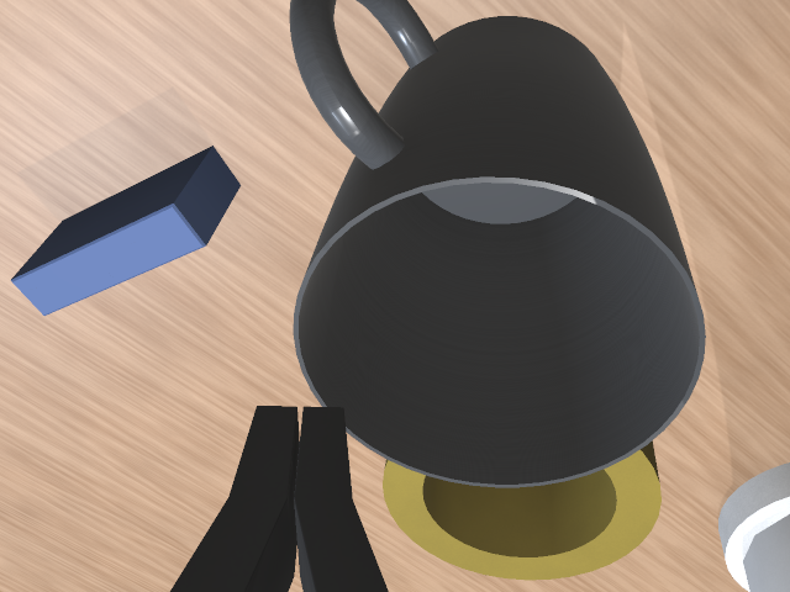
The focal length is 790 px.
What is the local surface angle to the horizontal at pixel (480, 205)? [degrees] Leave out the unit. 0
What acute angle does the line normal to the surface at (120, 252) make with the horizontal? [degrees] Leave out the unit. 90
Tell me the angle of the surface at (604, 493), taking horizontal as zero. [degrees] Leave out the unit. 90
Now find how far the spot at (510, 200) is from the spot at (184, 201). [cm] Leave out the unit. 11.4
